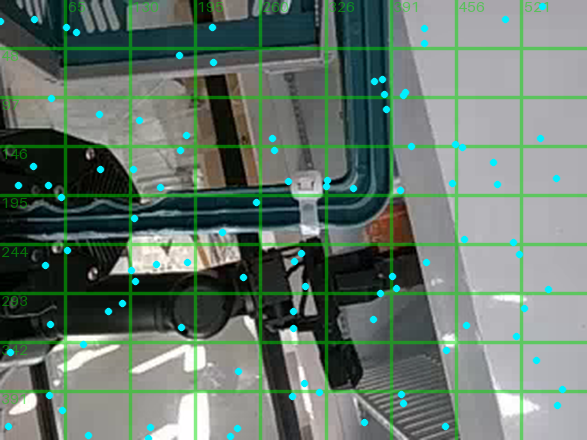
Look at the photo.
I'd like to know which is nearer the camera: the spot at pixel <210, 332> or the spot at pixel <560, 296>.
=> The spot at pixel <560, 296>
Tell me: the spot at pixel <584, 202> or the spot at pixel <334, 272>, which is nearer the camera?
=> The spot at pixel <584, 202>
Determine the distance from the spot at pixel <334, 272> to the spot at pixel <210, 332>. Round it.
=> 0.16 m
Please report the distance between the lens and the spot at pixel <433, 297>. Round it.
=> 0.24 m
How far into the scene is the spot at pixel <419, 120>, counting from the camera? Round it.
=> 0.22 m
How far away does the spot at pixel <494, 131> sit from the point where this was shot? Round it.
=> 0.22 m
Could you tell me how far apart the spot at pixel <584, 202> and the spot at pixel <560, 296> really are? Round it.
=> 0.05 m
